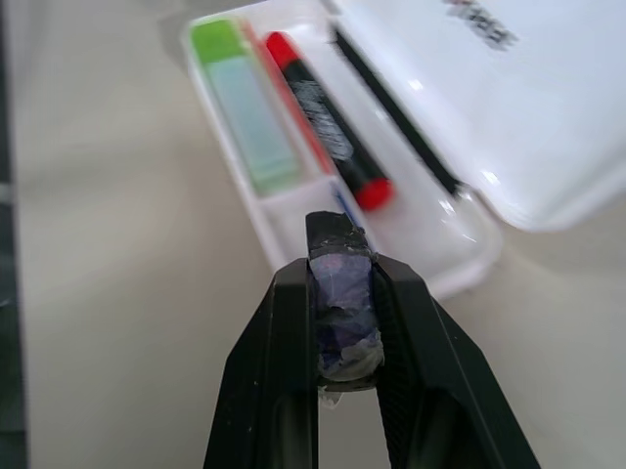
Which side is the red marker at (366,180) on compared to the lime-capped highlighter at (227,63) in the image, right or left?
right
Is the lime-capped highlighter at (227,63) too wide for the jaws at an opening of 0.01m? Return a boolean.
true
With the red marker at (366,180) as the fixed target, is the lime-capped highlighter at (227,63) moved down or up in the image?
down
